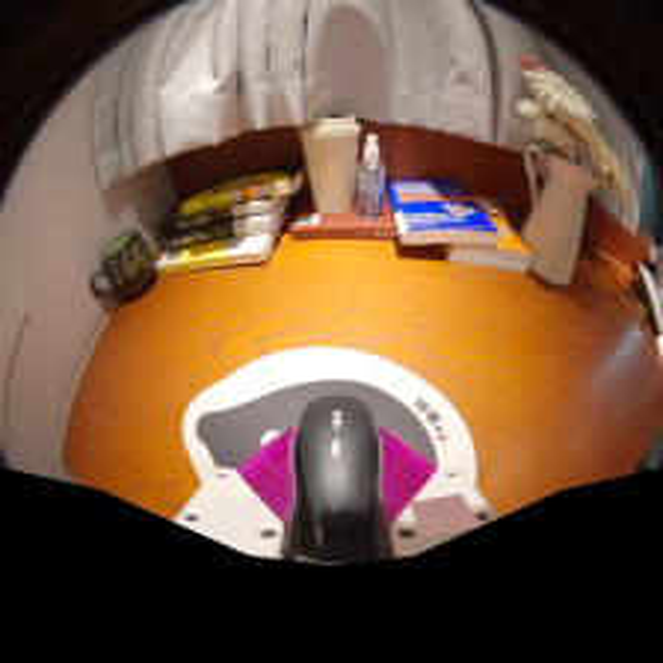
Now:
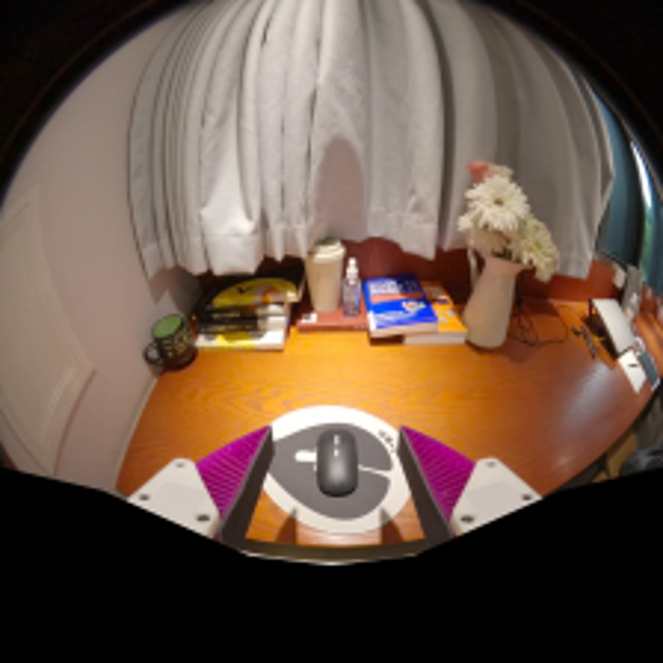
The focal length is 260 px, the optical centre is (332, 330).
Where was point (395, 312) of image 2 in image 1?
[434, 214]
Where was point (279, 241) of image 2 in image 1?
[261, 104]
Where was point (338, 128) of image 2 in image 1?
out of view
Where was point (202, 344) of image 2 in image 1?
[164, 264]
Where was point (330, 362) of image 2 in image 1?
[336, 279]
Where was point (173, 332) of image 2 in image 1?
[120, 250]
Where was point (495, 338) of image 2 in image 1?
[563, 273]
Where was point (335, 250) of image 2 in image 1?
[347, 123]
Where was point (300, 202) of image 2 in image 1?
[292, 57]
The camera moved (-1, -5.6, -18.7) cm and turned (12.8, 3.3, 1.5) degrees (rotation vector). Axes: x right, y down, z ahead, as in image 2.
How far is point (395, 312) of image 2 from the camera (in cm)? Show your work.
In image 1: (434, 214)
Lens distortion: too large to triangulate
Estimated depth ≈ 55.9 cm
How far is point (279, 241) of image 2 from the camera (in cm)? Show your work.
In image 1: (261, 104)
Lens distortion: too large to triangulate
Estimated depth ≈ 44.1 cm
